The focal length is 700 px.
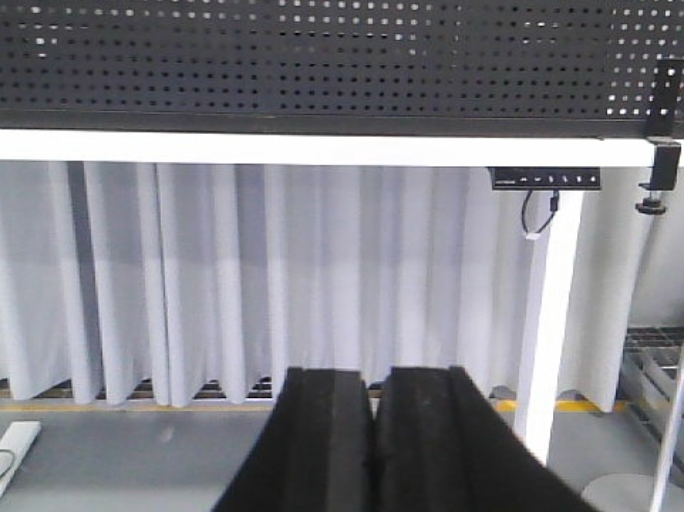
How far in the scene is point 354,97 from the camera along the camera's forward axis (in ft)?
2.61

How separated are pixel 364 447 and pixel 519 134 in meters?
0.78

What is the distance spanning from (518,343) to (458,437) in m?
1.73

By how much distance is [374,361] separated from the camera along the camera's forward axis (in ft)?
5.83

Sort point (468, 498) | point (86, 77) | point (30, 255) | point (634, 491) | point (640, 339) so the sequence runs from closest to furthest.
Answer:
1. point (468, 498)
2. point (86, 77)
3. point (634, 491)
4. point (30, 255)
5. point (640, 339)

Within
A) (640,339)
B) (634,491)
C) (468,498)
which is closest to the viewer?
(468,498)

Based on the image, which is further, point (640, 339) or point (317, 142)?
point (640, 339)

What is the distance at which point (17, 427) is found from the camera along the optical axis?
5.462 feet

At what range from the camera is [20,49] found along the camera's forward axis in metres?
0.76

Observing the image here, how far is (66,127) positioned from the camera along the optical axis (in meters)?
0.80

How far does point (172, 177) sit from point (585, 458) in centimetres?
112.8

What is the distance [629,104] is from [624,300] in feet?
3.03

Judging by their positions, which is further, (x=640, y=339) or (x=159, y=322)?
(x=640, y=339)

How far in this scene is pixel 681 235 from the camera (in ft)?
5.80

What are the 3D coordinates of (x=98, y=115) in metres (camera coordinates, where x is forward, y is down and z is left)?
(0.793, -0.157, 0.271)

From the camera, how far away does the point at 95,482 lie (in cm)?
153.3

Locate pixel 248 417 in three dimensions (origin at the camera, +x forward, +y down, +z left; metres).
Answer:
(1.741, 0.393, 0.229)

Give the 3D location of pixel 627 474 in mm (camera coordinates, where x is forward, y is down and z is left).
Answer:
(1519, 473, -619)

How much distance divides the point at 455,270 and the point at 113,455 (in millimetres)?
880

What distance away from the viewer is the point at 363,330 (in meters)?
1.70

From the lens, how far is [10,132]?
2.589 feet

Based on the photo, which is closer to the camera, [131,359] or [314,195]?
[314,195]

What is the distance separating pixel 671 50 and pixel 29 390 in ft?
5.19
